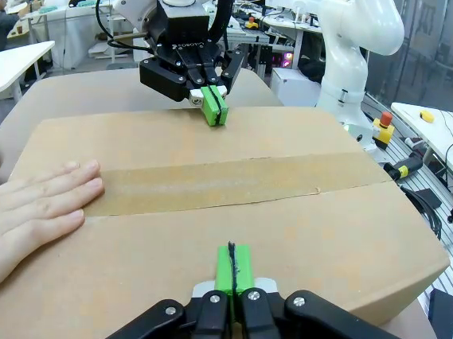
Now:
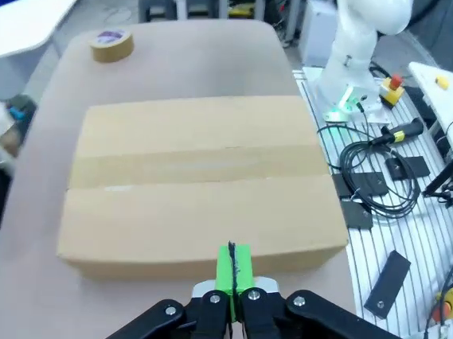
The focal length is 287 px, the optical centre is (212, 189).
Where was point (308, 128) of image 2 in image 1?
[346, 134]
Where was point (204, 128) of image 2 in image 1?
[212, 135]
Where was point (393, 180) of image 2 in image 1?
hidden
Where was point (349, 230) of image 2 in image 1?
hidden
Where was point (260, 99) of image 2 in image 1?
[277, 108]
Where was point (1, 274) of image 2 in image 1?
out of view
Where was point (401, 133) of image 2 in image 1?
[405, 167]
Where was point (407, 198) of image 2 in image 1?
[432, 230]
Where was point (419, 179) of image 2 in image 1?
[435, 210]
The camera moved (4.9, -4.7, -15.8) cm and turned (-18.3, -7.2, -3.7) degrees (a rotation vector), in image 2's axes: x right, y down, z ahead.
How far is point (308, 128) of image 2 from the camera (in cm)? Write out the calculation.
In image 1: (346, 134)
Lens distortion: too large to triangulate
Depth by eye ≈ 39.7 cm
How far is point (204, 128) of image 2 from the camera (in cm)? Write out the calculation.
In image 1: (212, 135)
Lens distortion: small
Without the rotation = (212, 135) rotated by (18.3, 7.2, 3.7) degrees = (258, 30)
Shift in y = 30 − 128 = -98 px
Pixels from centre = 30 − 189 = -159 px
Depth = (focal length × move down − pixels from centre × move ahead) / shift = (287 × (-4.7) − (-159) × (-15.8)) / (-98) = (-1348.9 − 2512.2) / (-98) = -3861.1 / (-98) = 39.4 cm
